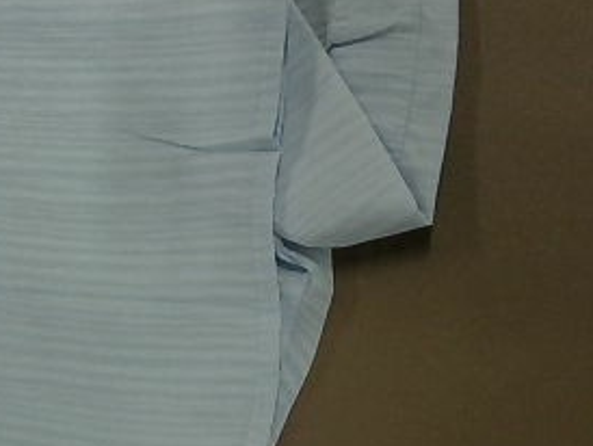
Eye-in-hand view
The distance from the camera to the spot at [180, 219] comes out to 0.353 meters.
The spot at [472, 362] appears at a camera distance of 0.322 meters.
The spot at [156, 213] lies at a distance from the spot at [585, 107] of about 0.149 meters.
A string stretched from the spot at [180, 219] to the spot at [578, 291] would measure 0.134 meters.
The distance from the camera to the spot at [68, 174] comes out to 0.370 meters.
